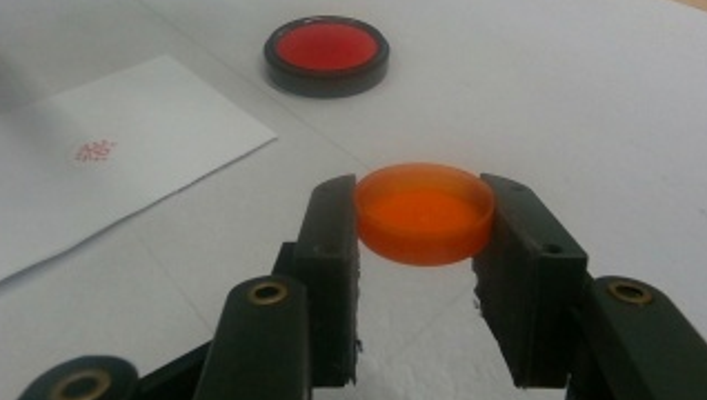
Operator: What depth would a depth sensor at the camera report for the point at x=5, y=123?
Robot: ~234 millimeters
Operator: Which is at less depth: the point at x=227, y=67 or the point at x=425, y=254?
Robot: the point at x=425, y=254
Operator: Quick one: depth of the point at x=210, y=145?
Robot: ~224 millimeters
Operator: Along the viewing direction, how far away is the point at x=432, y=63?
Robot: ~276 millimeters
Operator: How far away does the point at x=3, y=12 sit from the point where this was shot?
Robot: ~315 millimeters
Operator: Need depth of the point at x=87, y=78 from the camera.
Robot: ~263 millimeters
